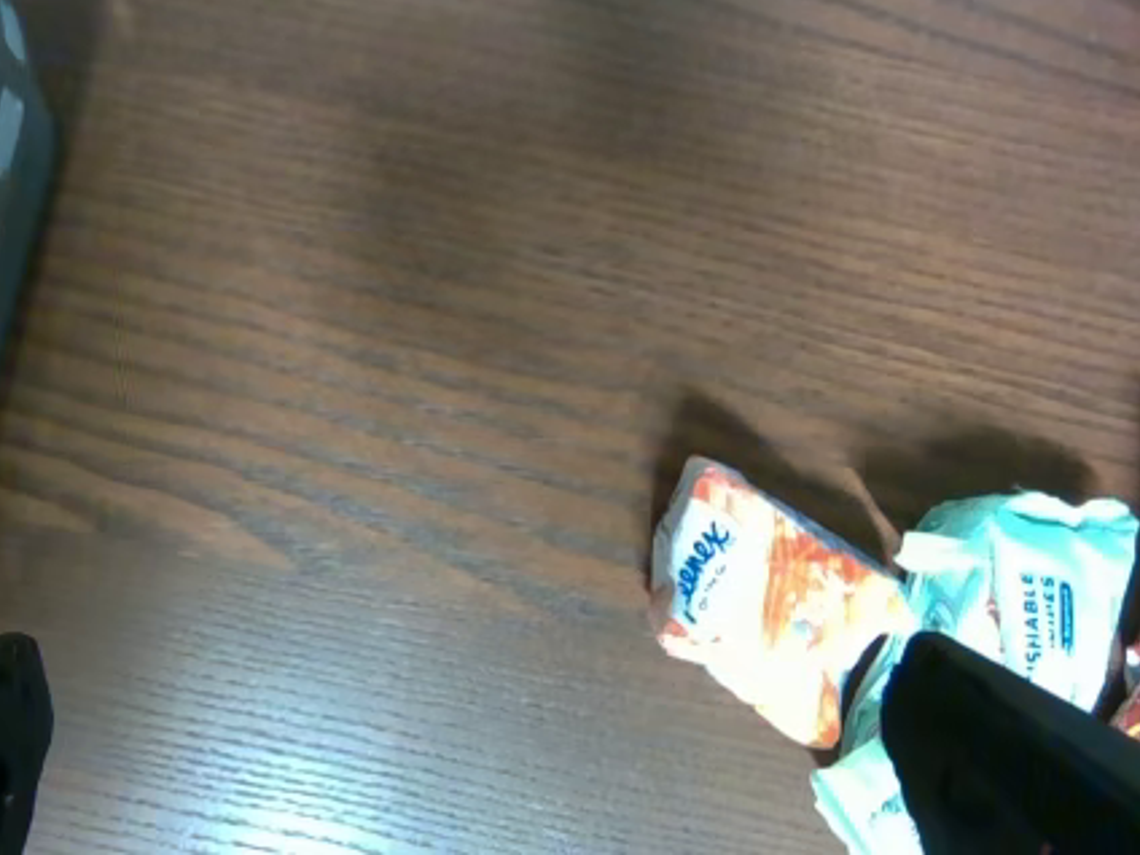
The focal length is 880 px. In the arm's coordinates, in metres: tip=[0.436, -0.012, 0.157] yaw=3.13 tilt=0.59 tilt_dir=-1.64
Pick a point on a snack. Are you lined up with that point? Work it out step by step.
Snack: pixel (775, 603)
Where the gripper would land: (440, 561)
Offset right in the image ≈ 0.084 m
Offset up in the image ≈ -0.006 m
Image right, in the arm's axes = (cos(yaw), sin(yaw)) = (cos(3.13), sin(3.13)) = (-1.000, 0.012)
Image up, in the arm's axes = (-sin(yaw), cos(yaw)) = (-0.012, -1.000)
Move = offset right × image right + offset up × image up = 0.084 × (-1.000, 0.012) + (-0.006) × (-0.012, -1.000) = (-0.084, 0.007) m
New position = tip + move = (0.436, -0.012) + (-0.084, 0.007) = (0.352, -0.005) m
Length of the move = √((-0.084)² + 0.007²) = 0.084 m
Lined up (within 0.02 m)? 0.084 ≥ 0.02, so no
